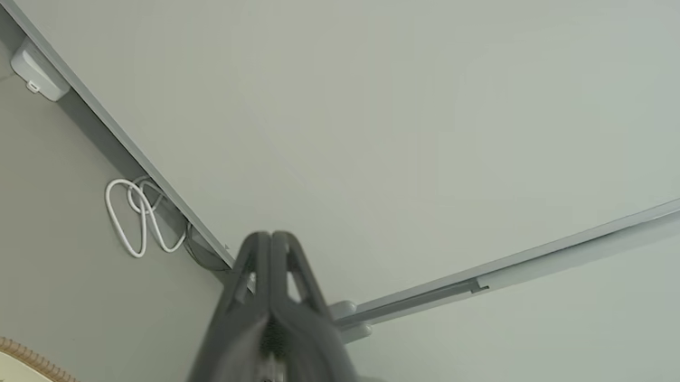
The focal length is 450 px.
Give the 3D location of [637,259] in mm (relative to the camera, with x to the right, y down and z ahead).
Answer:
(547, 129, 874)

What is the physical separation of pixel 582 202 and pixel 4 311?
905mm

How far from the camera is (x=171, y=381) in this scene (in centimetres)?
69.6

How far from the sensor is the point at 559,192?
806 millimetres

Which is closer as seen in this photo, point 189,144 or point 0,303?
point 0,303

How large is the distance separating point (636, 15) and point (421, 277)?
1.784 feet

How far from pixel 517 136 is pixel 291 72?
0.373 meters

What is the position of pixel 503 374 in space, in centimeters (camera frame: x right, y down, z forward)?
(38.1, 43.2, 106.3)

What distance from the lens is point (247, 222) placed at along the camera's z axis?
0.835 metres

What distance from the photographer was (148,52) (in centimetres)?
65.9

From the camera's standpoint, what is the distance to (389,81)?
69.2 centimetres

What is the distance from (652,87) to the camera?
703 millimetres

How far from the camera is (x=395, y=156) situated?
2.507 ft

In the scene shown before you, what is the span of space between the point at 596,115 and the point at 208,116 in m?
0.606

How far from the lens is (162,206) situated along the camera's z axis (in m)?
0.865

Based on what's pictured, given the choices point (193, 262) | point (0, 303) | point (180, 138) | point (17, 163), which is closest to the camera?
point (0, 303)

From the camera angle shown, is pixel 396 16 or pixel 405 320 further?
pixel 405 320

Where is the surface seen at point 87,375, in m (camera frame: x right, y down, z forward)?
(-0.348, 0.255, 0.555)

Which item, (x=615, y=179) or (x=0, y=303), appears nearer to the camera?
(x=0, y=303)

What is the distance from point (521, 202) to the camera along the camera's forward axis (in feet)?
2.676

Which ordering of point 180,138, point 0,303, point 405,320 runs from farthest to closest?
point 405,320, point 180,138, point 0,303

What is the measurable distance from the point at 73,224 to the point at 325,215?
17.00 inches

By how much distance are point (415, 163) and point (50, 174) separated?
23.30 inches
